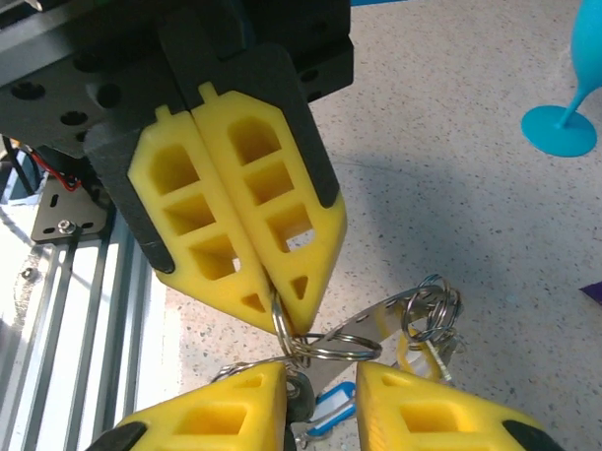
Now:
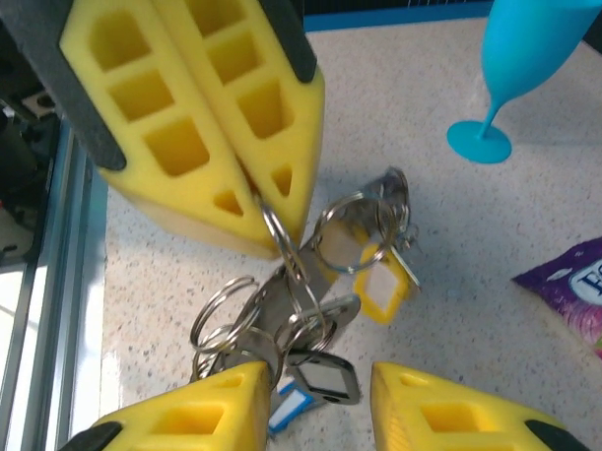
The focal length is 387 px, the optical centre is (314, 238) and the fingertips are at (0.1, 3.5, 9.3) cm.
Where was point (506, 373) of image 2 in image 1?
[564, 391]
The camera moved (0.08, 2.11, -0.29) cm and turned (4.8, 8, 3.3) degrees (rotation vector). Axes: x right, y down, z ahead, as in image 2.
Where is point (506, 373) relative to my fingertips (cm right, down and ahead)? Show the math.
Same point in image 1: (564, 391)
Lens distortion: small
With the camera's turn undone = (564, 391) rotated by (-4.8, -8, -3.3) degrees = (509, 403)
Disparity in y = 403 - 373 = 30 px
Pixels from centre = 403 - 238 = 165 px
Depth = (focal length * move down - pixels from centre * move ahead) / disparity = (387 * 2.11 - 165 * (-0.29)) / 30 = (816.57 - (-47.85)) / 30 = 864.42 / 30 = 28.8 cm
Right of the camera ~ 14.5 cm
Down from the camera ~ 10.2 cm
Offset = (right, down, depth) - fingertips = (14.5, 10.2, 28.8) - (0.1, 3.5, 9.3) = (14.4, 6.7, 19.5) cm
If I closed now, would that point be between the fingertips? no
